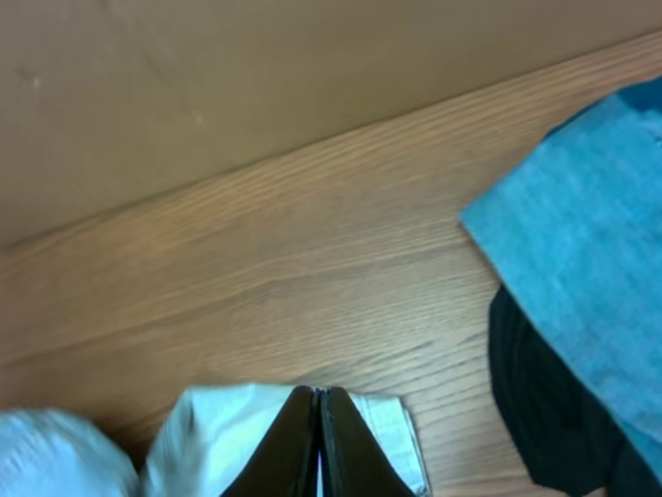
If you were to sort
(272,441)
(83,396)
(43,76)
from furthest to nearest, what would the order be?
(83,396) → (43,76) → (272,441)

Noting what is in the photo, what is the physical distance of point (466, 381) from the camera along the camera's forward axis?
1.345 ft

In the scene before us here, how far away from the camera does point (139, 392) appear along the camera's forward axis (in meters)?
0.49

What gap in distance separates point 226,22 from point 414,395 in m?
0.37

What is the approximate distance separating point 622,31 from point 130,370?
0.65 m

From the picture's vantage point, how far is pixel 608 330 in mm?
360

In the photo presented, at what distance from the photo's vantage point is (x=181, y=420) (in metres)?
0.44

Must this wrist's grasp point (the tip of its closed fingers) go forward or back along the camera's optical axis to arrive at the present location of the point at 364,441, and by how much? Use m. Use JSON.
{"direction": "back", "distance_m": 0.027}

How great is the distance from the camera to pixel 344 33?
0.41 meters

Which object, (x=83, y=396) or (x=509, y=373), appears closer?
(x=509, y=373)

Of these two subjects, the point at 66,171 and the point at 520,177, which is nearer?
the point at 520,177

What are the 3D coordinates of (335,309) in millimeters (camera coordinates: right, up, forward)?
(5, -63, 463)

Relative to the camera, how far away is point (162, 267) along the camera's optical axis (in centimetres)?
53.4

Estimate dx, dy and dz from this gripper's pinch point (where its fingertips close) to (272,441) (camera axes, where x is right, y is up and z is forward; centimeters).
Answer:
(-0.6, 0.5, -2.7)

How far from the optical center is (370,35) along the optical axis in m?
0.41

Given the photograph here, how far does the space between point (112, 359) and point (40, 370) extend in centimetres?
10.3

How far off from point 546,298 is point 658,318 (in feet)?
0.26

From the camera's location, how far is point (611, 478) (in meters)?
0.33

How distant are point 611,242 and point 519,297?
8.7 cm

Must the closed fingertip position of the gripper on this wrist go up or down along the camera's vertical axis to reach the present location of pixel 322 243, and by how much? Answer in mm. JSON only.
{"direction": "up", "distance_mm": 40}

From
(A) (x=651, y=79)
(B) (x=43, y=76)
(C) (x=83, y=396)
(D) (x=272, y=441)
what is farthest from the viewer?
(C) (x=83, y=396)

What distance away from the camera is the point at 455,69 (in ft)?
1.56

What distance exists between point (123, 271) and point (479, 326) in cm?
41.7

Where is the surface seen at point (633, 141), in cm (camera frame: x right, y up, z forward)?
(25.6, 9.1, 38.3)

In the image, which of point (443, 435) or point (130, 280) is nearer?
point (443, 435)

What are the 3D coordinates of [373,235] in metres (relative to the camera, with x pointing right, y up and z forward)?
(0.044, 0.014, 0.479)

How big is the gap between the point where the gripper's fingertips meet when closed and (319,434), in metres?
0.01
